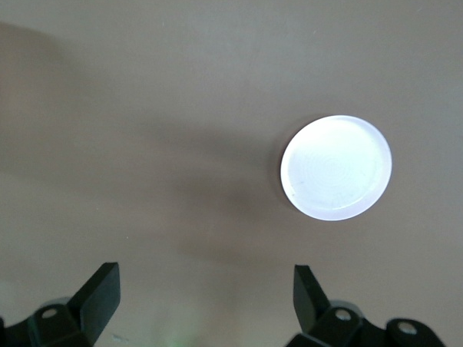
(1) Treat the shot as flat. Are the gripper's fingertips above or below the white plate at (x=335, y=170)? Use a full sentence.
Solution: In the shot, the gripper's fingertips are below the white plate at (x=335, y=170).
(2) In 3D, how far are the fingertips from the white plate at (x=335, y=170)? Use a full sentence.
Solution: The white plate at (x=335, y=170) lies roughly 410 mm from the fingertips.
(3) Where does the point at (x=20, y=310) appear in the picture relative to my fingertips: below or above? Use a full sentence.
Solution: The point at (x=20, y=310) appears below the fingertips in the picture.
